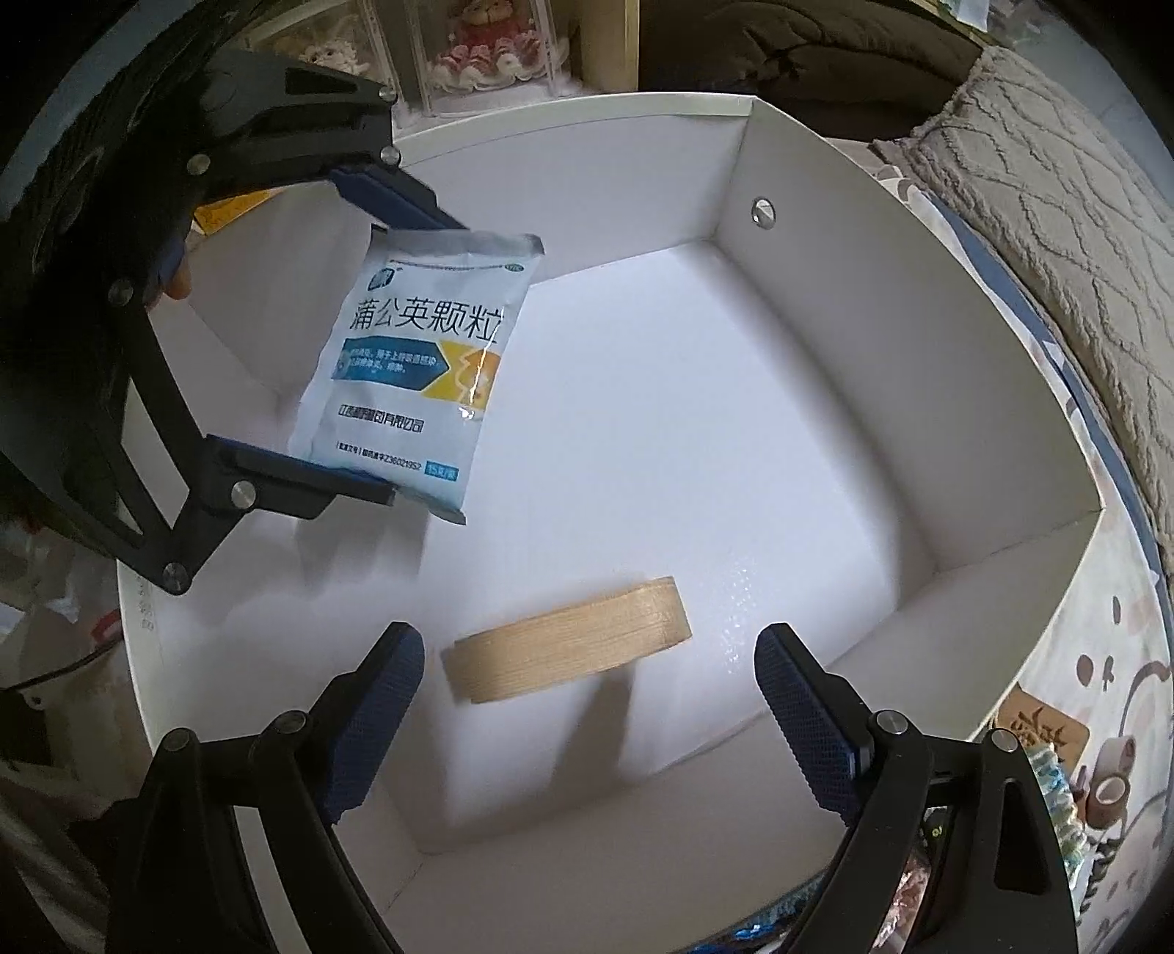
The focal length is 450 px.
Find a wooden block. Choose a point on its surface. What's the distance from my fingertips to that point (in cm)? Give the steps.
Where the fingertips would meet: pixel (594, 632), depth ≈ 12.9 cm
Wooden block: pixel (601, 634), depth ≈ 14.7 cm
Forward = object depth − fingertip depth = 14.7 − 12.9 = 1.8 cm
Right of the fingertips ≈ 0.3 cm
Down from the fingertips ≈ 0.6 cm
Distance = √(forward² + right² + down²) = √(1.8² + 0.3² + 0.6²) = 1.9 cm
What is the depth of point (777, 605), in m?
0.190
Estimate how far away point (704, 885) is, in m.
0.073
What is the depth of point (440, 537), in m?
0.195
